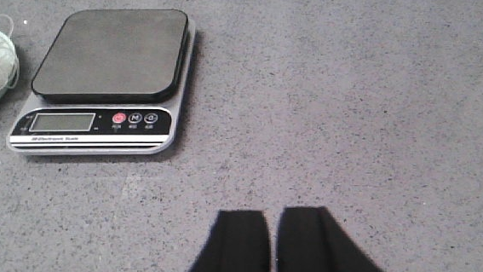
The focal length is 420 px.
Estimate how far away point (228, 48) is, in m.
0.493
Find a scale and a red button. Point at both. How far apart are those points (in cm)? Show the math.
Scale: pixel (106, 96), depth ≈ 39.2 cm
Red button: pixel (119, 118), depth ≈ 38.6 cm
Gap across the image ≈ 2.4 cm
Depth gap = 39.2 - 38.6 = 0.6 cm
Distance = sqrt(gap across the image^2 + depth gap^2) = sqrt(2.4^2 + 0.6^2) = 2.5 cm
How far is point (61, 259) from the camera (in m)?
0.318
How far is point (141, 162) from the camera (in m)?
0.379
